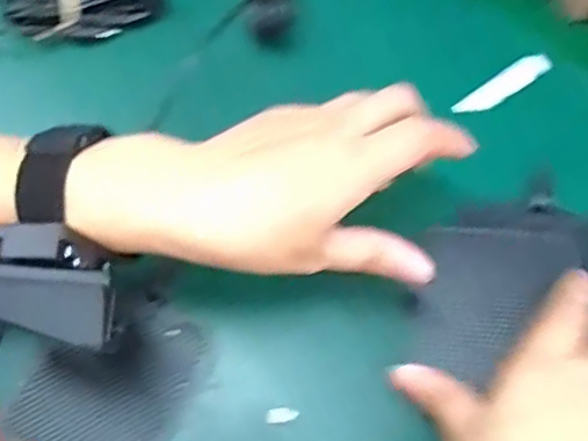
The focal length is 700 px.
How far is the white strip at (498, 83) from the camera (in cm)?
39.4
